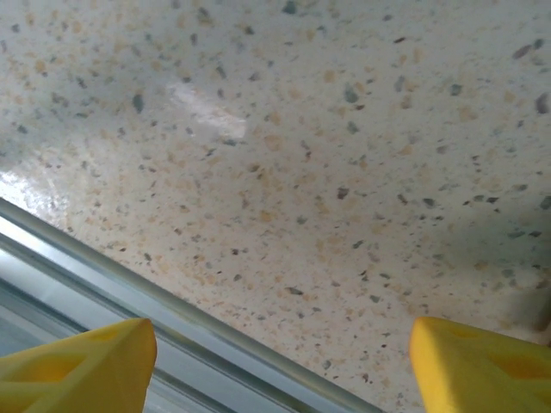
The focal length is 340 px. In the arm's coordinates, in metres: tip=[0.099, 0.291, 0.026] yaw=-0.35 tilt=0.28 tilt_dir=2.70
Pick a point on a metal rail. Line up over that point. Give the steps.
Metal rail: at (129, 284)
Spot straight below the gripper: (295, 298)
Gap right in the image: about -0.063 m
Gap up in the image: about -0.007 m (measured in the arm's xy plane; from this camera angle, the point appears above the landing spot)
Image right, in the arm's axes = (cos(yaw), sin(yaw)) = (cos(-0.35), sin(-0.35)) = (0.939, -0.343)
Image up, in the arm's axes = (-sin(yaw), cos(yaw)) = (0.343, 0.939)
Move = gap right * image right + gap up * image up = -0.063 * (0.939, -0.343) + (-0.007) * (0.343, 0.939) = (-0.062, 0.015) m
New position = tip + move = (0.099, 0.291) + (-0.062, 0.015) = (0.037, 0.306) m
Distance to move = sqrt((-0.062)^2 + 0.015^2) = 0.064 m
Lined up before moving (within 0.02 m)? 0.064 >= 0.02, so no
